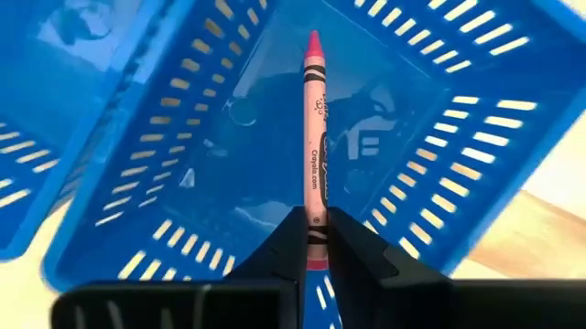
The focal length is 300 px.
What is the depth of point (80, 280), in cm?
9.5
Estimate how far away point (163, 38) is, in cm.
7.9
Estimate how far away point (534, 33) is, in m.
0.086
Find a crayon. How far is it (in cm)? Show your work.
Location: (314, 64)
Edges: (315, 31), (315, 270)
Span in the image = 270 - 31 = 239 px
Actual span ~ 8.9 cm
Depth = focal length * actual span / span in the image = 300 * 8.9 / 239 = 11.2 cm
